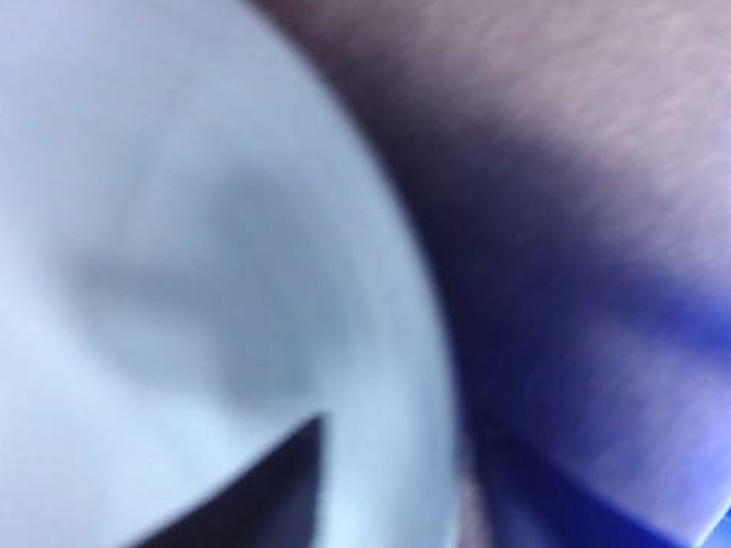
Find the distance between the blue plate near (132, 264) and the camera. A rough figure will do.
Approx. 15 cm
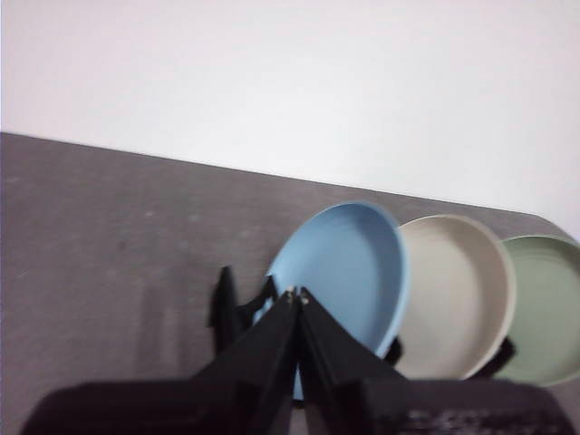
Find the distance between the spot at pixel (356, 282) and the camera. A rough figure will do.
Approx. 42 cm
